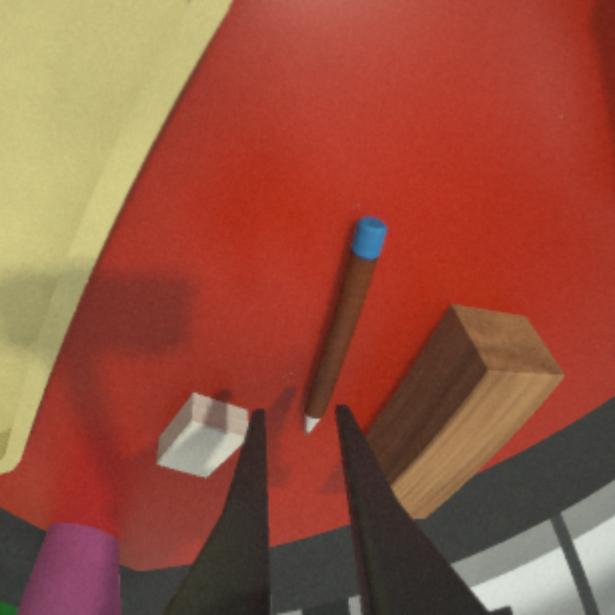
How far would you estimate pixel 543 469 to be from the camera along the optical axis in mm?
286

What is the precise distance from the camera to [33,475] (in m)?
0.210

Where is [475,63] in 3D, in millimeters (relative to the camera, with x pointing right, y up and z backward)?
(49, 66, -104)

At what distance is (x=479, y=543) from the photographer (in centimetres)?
38.4

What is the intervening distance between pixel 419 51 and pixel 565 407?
22.0 centimetres

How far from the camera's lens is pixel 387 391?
18.8cm

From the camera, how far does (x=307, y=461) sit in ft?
0.712

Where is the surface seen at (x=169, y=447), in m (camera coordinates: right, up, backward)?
(-0.055, -0.059, -0.171)

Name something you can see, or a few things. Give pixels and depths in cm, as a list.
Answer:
- cup [75, 591]: 21.3 cm
- block [201, 435]: 16.5 cm
- pen [345, 315]: 14.4 cm

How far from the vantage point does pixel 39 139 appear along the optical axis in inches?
3.82

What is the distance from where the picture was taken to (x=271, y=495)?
23.9cm

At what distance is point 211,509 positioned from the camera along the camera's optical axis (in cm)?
24.5
